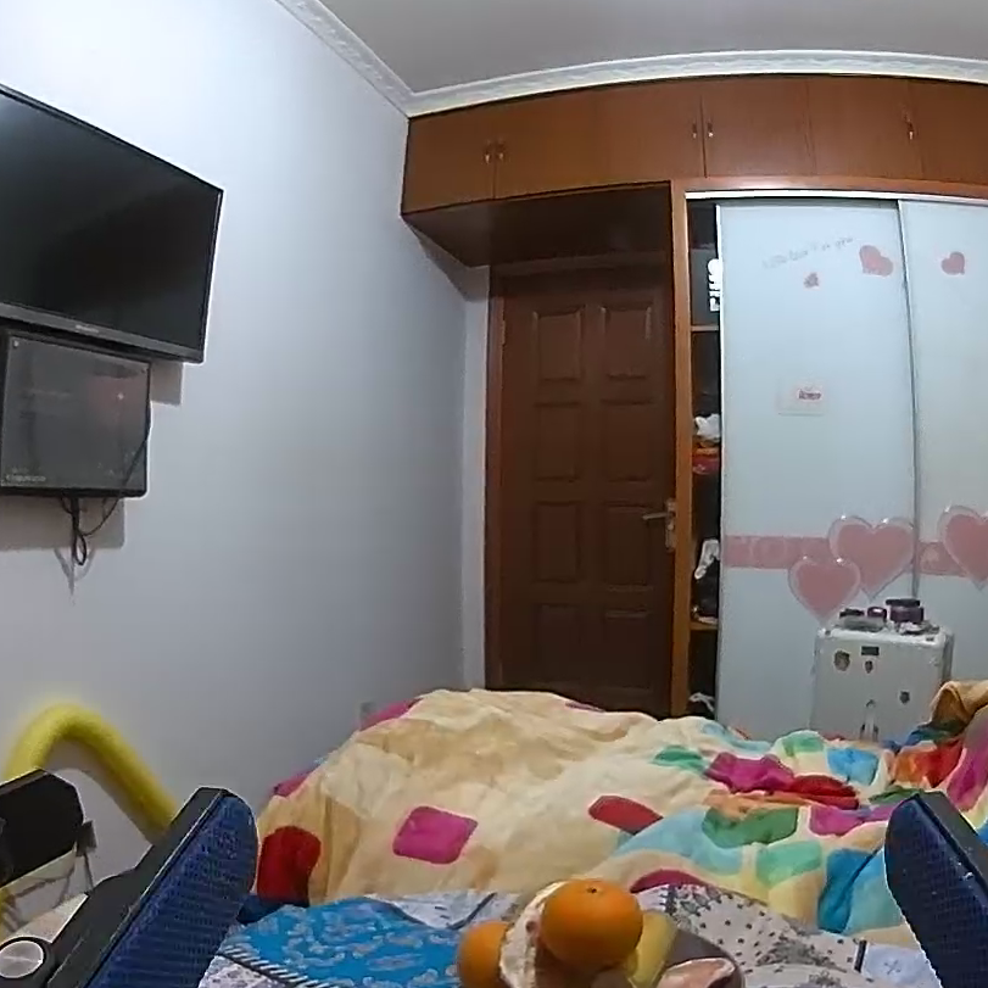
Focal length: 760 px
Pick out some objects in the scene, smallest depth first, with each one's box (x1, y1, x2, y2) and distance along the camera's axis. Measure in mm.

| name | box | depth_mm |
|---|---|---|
| orange fruit | [538, 880, 644, 973] | 413 |
| white suitcase | [811, 626, 953, 742] | 1810 |
| brown wooden door | [806, 76, 922, 180] | 2011 |
| brown wooden door | [702, 77, 814, 177] | 2119 |
| brown wooden door | [593, 80, 704, 185] | 2221 |
| brown wooden door | [495, 90, 608, 197] | 2328 |
| brown wooden door | [402, 105, 499, 213] | 2434 |
| brown wooden door | [486, 269, 674, 714] | 3002 |

